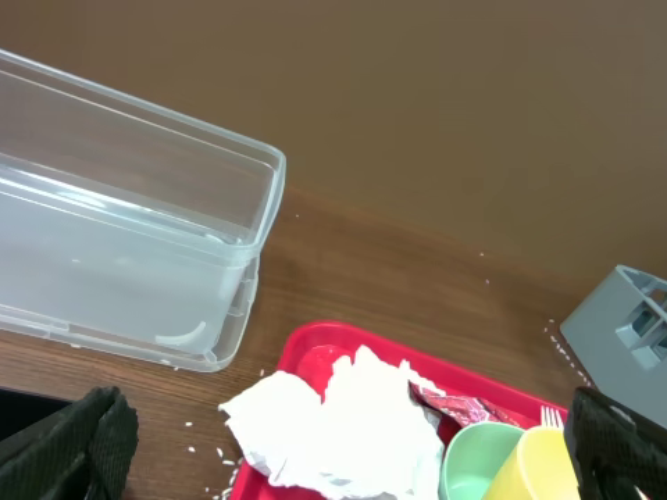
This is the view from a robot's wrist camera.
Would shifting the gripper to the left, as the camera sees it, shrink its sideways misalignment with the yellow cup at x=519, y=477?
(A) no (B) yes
A
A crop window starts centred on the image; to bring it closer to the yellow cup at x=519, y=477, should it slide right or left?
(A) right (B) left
A
